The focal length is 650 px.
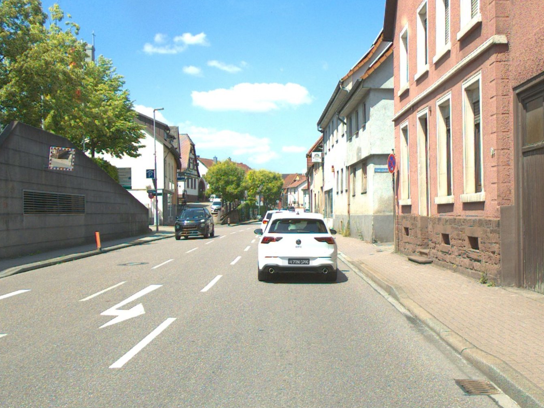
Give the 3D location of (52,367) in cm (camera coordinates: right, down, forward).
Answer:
(-215, 154, 657)

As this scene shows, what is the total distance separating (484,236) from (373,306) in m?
2.86

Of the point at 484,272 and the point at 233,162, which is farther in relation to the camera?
the point at 233,162

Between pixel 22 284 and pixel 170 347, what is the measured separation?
27.9 ft

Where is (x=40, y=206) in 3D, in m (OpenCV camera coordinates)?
(-8.38, 0.09, 24.29)

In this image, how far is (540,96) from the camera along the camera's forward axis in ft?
33.1

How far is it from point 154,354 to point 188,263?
11736mm

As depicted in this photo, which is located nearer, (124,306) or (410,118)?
(124,306)

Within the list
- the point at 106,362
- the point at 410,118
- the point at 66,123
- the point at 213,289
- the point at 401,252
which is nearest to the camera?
the point at 106,362

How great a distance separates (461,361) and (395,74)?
15.0m

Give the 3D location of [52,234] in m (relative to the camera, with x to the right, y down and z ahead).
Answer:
(-8.31, 1.12, 25.37)

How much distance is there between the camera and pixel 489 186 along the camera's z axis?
38.3 feet

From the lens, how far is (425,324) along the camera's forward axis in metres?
8.74

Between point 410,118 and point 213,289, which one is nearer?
point 213,289

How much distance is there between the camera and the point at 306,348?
7.32 m

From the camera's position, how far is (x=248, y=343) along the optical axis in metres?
7.63

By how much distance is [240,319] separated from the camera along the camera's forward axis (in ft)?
30.1

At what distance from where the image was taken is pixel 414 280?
498 inches

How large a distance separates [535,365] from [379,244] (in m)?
19.0

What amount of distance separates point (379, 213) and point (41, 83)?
14993 millimetres

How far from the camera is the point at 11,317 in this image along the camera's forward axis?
10.0 metres

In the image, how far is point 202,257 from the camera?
20820 millimetres

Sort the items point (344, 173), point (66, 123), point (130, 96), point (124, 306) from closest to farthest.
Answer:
1. point (124, 306)
2. point (66, 123)
3. point (344, 173)
4. point (130, 96)
